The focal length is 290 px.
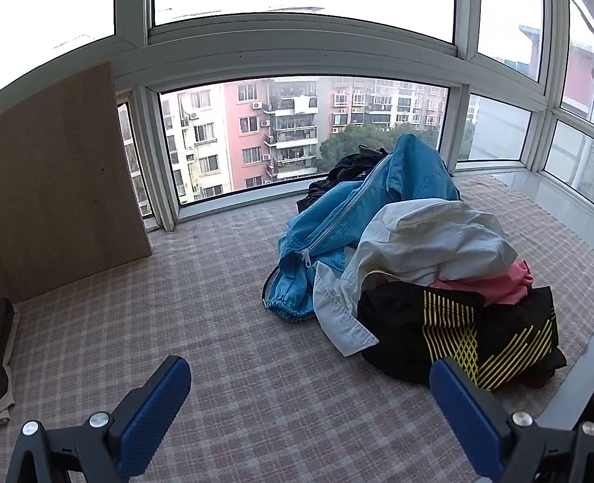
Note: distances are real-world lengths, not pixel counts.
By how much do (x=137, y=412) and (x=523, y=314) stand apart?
419mm

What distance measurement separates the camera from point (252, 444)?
264 mm

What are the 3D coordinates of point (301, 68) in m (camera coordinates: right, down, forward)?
(0.007, -0.378, 0.549)

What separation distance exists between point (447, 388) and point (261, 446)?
0.884ft

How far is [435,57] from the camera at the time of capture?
622mm

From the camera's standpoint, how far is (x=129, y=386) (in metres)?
0.315

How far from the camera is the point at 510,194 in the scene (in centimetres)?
82.4

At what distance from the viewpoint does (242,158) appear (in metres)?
0.672

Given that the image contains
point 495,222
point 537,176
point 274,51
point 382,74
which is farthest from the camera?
point 537,176

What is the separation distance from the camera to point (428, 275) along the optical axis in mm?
352

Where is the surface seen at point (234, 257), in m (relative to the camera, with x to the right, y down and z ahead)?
(-0.119, 0.029, 0.540)

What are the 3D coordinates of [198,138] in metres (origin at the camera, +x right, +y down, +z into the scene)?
(-0.222, -0.238, 0.602)

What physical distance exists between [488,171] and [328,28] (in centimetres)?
92.4

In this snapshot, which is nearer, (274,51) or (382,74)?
(274,51)

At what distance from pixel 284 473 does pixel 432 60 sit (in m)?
0.940

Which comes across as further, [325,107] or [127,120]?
[325,107]

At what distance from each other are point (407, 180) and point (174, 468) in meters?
0.605

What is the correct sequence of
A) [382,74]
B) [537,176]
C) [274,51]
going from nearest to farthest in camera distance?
[274,51]
[382,74]
[537,176]

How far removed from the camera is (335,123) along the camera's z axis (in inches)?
28.17

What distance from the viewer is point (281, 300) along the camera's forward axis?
411 millimetres

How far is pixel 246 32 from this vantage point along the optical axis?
1.490 feet

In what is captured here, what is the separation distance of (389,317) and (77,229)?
588 mm

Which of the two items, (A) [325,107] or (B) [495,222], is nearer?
(B) [495,222]
